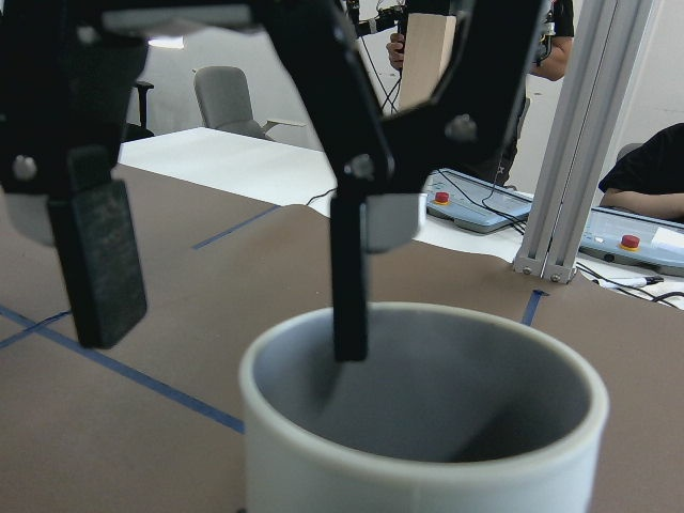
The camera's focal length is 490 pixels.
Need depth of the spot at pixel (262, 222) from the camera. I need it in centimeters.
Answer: 71.6
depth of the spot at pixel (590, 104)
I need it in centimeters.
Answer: 50.6
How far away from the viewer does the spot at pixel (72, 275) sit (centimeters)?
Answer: 12.5
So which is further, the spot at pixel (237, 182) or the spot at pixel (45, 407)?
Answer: spot at pixel (237, 182)
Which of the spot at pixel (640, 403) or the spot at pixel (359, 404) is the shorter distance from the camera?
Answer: spot at pixel (359, 404)
